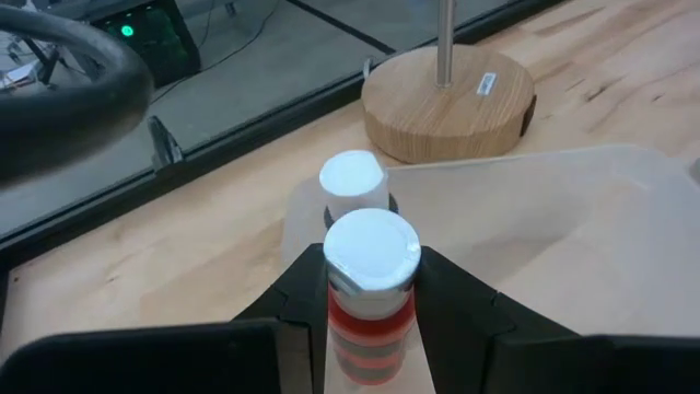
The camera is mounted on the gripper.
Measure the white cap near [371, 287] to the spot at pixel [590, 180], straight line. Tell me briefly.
About 16.0 cm apart.
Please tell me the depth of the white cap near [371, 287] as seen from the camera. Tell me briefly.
9.4 cm, roughly.
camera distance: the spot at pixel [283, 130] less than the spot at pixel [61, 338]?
no
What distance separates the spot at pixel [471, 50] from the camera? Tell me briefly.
Around 32.7 cm.
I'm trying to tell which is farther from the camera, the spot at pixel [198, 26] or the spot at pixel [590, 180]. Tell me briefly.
The spot at pixel [198, 26], I'd say.
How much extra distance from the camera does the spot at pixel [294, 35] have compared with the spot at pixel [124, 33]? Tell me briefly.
by 47.3 cm
